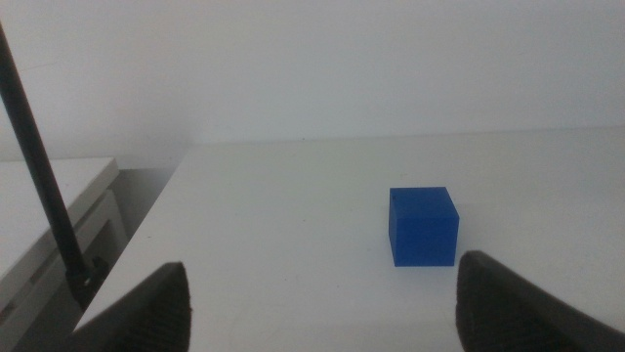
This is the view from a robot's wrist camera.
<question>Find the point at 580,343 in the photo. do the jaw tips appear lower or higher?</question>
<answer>The jaw tips are higher in the photo.</answer>
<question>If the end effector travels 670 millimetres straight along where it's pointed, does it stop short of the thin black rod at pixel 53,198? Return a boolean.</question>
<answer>False</answer>
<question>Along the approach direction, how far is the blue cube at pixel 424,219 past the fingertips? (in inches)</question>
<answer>Estimated 8.9 inches.</answer>
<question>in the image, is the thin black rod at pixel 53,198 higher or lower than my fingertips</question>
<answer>In the image, the thin black rod at pixel 53,198 appears higher than the fingertips.</answer>
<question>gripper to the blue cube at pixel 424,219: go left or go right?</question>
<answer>Confirmed: right.</answer>
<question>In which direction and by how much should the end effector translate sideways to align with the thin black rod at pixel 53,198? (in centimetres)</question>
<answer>For the thin black rod at pixel 53,198: 25.6 centimetres to the left.</answer>
